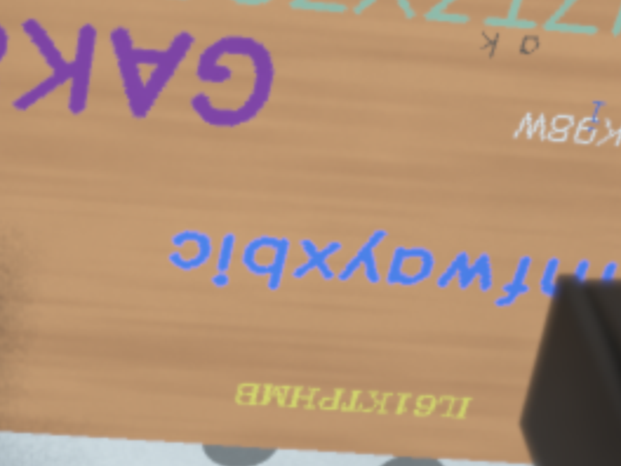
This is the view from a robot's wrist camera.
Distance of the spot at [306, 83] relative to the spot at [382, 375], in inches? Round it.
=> Straight line: 2 in.
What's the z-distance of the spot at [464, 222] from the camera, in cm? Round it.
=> 23 cm or so.
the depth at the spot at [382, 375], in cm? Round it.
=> The depth is 24 cm.
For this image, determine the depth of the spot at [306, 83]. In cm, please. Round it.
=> Roughly 21 cm.
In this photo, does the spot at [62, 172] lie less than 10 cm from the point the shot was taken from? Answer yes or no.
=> No
